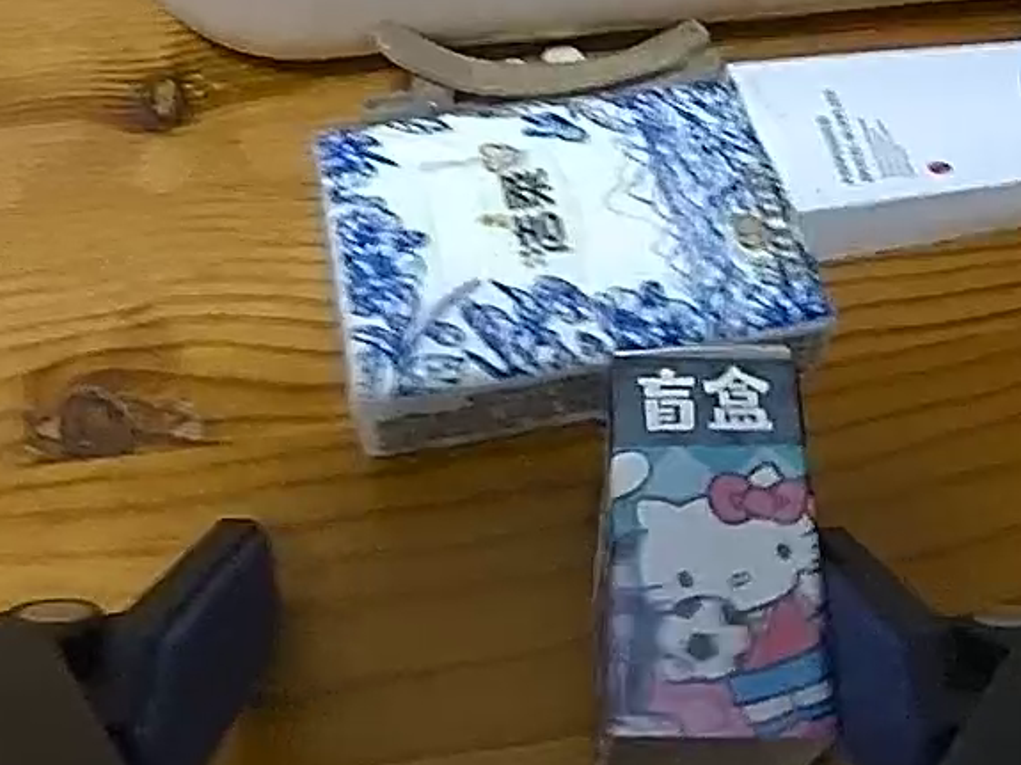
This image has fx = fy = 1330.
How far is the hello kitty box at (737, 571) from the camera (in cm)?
14.2
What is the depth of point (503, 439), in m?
0.18
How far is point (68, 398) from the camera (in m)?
0.18
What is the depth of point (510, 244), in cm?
17.1
